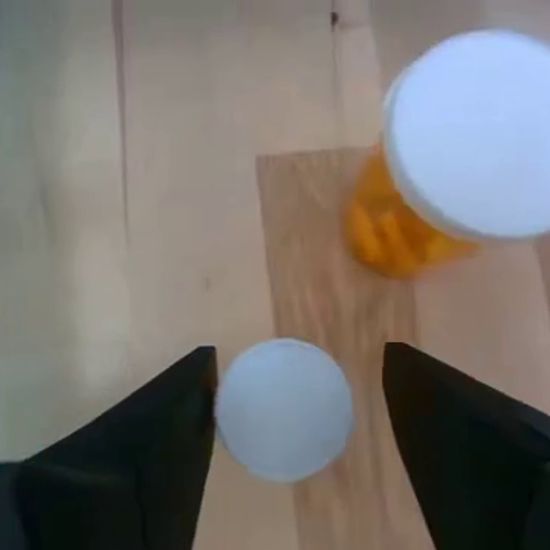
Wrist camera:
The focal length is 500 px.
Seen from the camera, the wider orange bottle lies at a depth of 9.8 centimeters.
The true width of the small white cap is 2.5 centimeters.
